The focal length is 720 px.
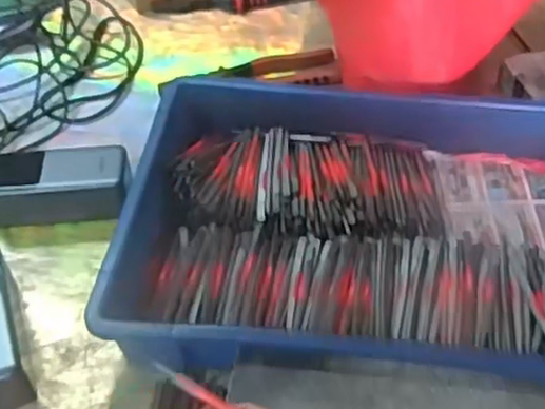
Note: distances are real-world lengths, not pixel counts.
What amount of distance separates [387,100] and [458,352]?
0.878 feet

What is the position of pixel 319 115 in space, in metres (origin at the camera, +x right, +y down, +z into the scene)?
(0.047, -0.087, 0.703)

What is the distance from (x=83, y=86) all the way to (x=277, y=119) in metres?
0.237

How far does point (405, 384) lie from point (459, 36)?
351mm

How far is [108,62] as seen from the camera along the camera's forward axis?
2.717 ft

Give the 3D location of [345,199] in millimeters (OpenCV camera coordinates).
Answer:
(66, -4, 647)

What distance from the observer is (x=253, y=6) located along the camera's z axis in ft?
2.911

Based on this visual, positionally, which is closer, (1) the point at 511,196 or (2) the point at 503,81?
(1) the point at 511,196

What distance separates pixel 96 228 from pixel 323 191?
0.216 metres

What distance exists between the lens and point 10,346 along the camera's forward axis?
1.817 feet

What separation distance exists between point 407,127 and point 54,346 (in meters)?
0.380

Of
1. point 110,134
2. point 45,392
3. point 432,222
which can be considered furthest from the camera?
point 110,134

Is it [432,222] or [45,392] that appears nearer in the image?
[45,392]

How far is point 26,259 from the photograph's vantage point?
663 mm

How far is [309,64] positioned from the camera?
0.819 m

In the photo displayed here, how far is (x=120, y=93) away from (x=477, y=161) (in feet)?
1.282

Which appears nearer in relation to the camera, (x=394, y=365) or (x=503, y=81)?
(x=394, y=365)

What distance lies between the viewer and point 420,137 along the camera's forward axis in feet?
2.338

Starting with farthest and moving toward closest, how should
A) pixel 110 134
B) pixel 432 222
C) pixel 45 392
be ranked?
1. pixel 110 134
2. pixel 432 222
3. pixel 45 392

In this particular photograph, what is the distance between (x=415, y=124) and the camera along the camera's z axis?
70.9 cm

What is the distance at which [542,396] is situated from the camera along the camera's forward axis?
0.500 m

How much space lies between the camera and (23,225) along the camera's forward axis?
687mm

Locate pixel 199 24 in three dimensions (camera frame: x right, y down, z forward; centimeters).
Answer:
(-8.8, -21.9, 88.1)
